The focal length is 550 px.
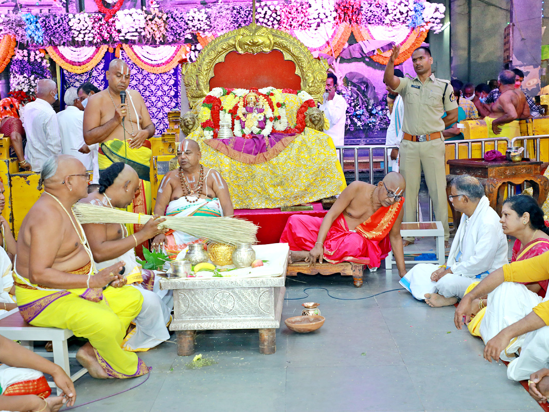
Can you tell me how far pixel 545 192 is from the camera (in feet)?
23.3

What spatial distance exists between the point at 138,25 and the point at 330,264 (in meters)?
8.69

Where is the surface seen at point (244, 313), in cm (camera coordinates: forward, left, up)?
(385, 21, -76)

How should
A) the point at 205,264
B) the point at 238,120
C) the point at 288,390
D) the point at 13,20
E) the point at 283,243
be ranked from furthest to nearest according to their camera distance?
the point at 13,20, the point at 238,120, the point at 283,243, the point at 205,264, the point at 288,390

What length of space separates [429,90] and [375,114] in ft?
23.2

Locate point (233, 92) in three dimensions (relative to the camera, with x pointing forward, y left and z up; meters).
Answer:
(7.68, 0.57, 1.59)

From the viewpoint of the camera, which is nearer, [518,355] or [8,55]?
[518,355]

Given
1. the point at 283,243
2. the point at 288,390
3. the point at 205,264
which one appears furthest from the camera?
the point at 283,243

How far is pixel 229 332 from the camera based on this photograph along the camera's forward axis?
4.28 meters

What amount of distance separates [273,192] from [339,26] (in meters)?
6.63

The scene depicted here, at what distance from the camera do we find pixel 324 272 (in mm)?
5461

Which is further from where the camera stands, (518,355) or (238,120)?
(238,120)

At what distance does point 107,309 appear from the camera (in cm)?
339

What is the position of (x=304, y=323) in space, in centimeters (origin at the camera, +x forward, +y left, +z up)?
(410, -22, -88)

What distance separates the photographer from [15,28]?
12.3 metres

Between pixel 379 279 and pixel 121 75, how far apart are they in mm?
3357

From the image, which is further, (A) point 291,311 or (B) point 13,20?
(B) point 13,20

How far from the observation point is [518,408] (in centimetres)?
289

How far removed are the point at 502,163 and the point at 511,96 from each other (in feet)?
7.64

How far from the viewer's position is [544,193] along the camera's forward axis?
23.3ft

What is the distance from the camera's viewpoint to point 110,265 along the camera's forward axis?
3788mm

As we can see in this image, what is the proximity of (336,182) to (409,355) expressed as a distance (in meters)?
3.32

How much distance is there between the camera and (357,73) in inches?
536
